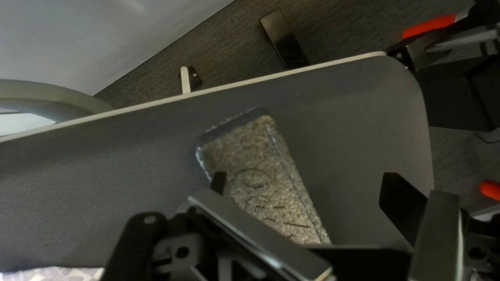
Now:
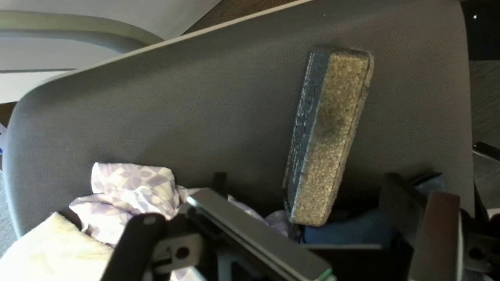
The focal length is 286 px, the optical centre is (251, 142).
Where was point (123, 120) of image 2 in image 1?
[46, 211]
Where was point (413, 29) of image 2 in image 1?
[382, 109]
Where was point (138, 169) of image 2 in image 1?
[64, 274]
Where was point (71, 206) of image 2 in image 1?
out of view
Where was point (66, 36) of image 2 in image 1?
out of view
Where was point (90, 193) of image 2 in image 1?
out of view
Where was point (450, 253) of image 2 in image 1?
on the gripper
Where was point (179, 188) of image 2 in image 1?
out of view
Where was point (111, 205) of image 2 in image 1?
out of view
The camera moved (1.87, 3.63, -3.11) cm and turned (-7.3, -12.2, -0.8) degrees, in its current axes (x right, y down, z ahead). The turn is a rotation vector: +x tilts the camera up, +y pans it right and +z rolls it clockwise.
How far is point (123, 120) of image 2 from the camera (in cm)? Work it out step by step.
Match in image 1: (46, 211)
Lens distortion: small
Corrected for the turn = (46, 211) rotated by (7.3, 12.2, 0.8) degrees = (129, 166)
Parallax in y = 166 − 120 = 46 px
Pixels from centre = 166 − 142 = 24 px
Depth = (focal length × move down − pixels from centre × move ahead) ÷ parallax = (286 × 3.63 − 24 × (-3.11)) ÷ 46 = (1038.18 − (-74.64)) ÷ 46 = 1112.82 ÷ 46 = 24.2 cm
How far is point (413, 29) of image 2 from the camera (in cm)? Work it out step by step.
Match in image 1: (382, 109)
Lens distortion: small
Corrected for the turn = (382, 109) rotated by (7.3, 12.2, 0.8) degrees = (471, 67)
Parallax in x = 471 − 413 = 58 px
Pixels from centre = 471 − 251 = 220 px
Depth = (focal length × move right − pixels from centre × move ahead) ÷ parallax = (286 × 1.87 − 220 × (-3.11)) ÷ 58 = (534.82 − (-684.2)) ÷ 58 = 1219.02 ÷ 58 = 21.0 cm
